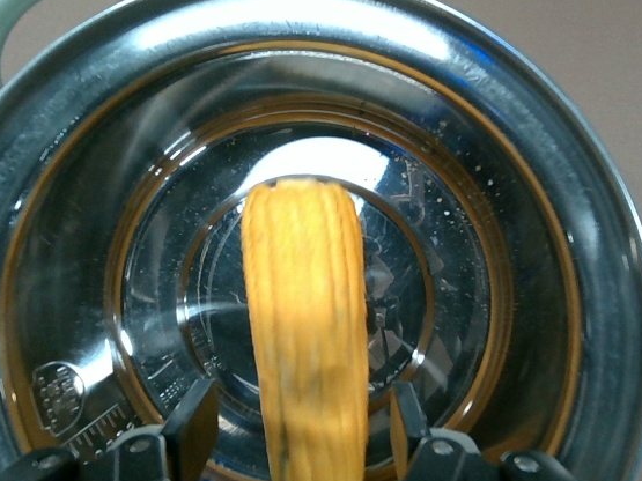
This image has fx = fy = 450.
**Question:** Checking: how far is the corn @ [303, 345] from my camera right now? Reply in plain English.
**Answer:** It's 17.4 cm away.

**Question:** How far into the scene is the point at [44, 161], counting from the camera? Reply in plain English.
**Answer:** It's roughly 15.5 cm from the lens.

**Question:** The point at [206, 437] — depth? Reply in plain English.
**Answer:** Roughly 14.5 cm from the viewpoint.

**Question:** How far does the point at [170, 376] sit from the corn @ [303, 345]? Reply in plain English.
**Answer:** 9.5 cm

